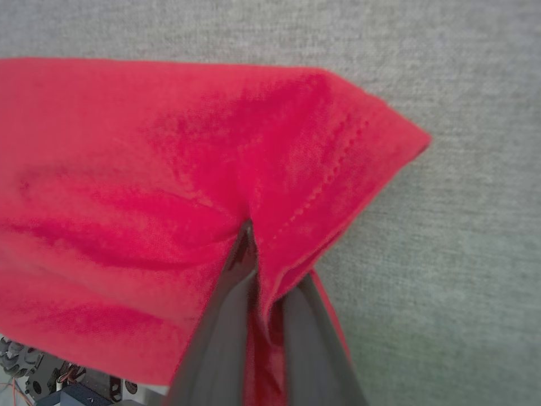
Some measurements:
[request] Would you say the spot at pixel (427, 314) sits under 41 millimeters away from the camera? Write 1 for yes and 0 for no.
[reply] 0
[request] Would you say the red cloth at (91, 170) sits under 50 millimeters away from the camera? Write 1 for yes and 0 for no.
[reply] 0
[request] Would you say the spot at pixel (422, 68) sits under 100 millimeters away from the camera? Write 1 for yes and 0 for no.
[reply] 1
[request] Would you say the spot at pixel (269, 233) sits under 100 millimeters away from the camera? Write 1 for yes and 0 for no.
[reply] 1
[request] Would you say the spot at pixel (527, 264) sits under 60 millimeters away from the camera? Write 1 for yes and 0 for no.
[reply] 0
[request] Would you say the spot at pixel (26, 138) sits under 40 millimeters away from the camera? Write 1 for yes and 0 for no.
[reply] 0
